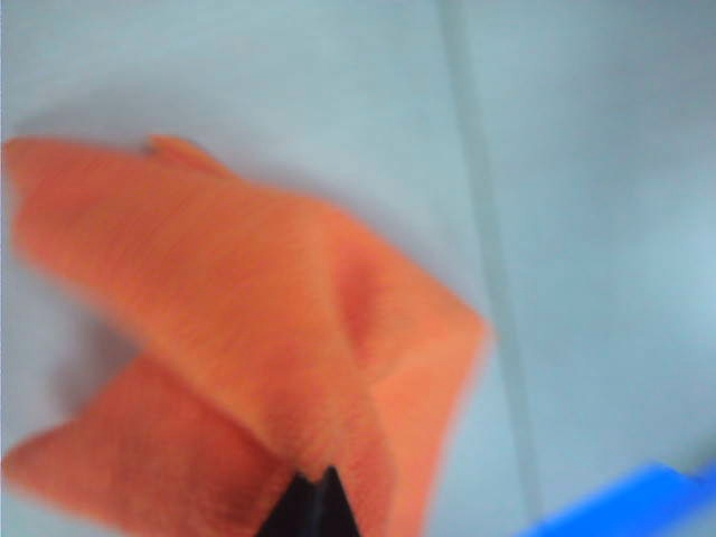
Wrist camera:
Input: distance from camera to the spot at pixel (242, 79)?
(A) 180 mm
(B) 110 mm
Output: A
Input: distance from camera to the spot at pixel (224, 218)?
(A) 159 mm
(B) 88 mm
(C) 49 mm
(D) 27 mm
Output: A
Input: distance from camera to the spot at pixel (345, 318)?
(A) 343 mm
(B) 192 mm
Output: B
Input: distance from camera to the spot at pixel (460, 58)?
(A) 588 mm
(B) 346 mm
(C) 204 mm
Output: C
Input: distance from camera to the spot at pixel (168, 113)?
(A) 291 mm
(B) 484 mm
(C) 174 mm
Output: C
